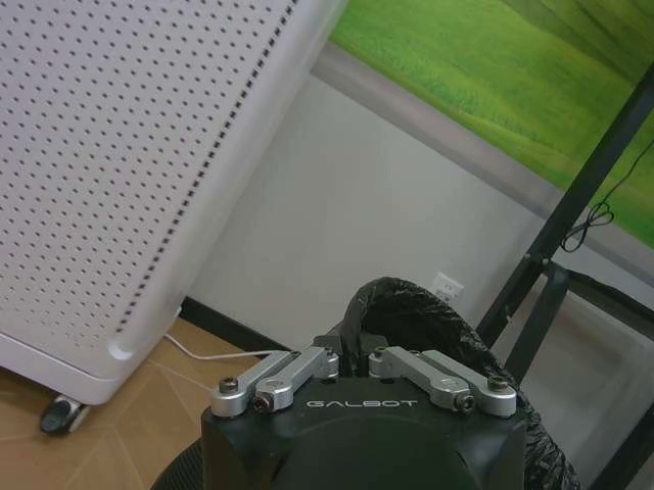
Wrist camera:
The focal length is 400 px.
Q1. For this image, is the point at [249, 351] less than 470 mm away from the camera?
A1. No

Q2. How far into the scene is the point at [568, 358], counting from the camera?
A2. 1127 mm

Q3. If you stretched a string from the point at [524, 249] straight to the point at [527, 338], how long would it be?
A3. 326 mm

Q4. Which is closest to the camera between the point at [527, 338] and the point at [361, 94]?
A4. The point at [527, 338]

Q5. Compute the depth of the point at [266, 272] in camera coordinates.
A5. 1030 mm

